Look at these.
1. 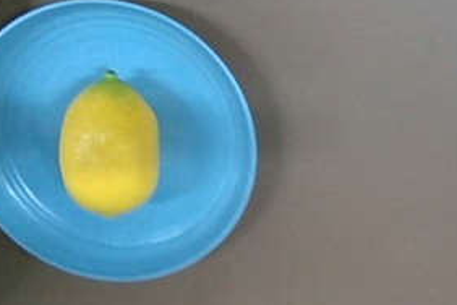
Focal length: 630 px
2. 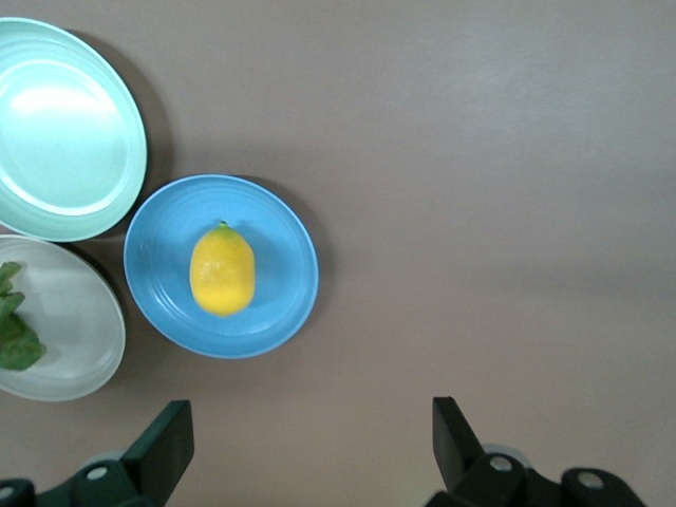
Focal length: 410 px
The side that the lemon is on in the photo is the left.
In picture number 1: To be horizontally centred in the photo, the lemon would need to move right.
